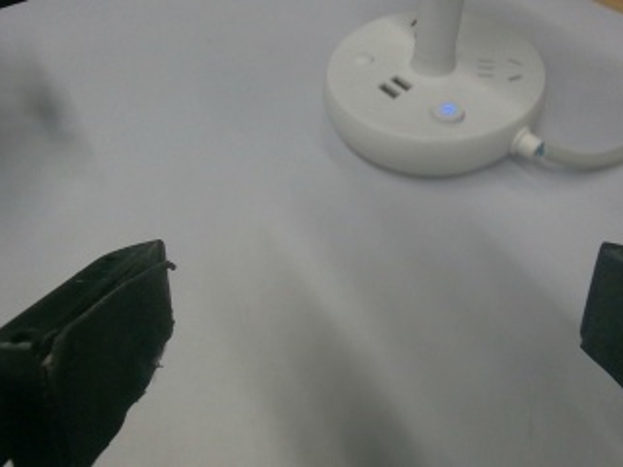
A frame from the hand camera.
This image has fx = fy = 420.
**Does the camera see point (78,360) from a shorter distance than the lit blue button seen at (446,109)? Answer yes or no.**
Yes

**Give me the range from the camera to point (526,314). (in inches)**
6.7 inches

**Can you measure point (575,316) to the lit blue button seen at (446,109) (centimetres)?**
10.8 centimetres

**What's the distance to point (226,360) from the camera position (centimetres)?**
17.6 centimetres

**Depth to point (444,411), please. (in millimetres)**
154 millimetres

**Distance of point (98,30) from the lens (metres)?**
0.338 metres

